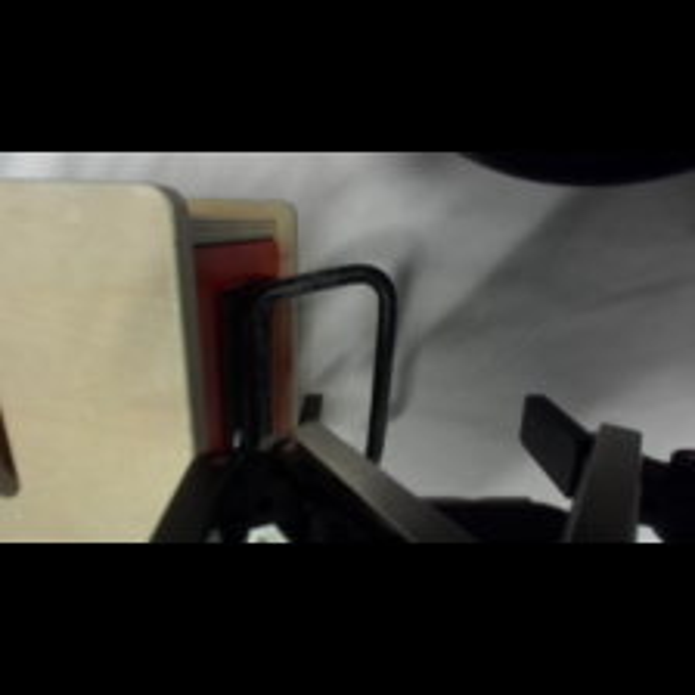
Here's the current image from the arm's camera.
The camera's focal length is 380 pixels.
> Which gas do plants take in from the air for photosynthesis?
Carbon dioxide
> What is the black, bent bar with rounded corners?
It is a loop-shaped handle.
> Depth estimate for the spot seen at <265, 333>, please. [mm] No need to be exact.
151 mm
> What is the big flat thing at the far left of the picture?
A pale wooden panel
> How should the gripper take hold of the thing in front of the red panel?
Close the jaws around its bar
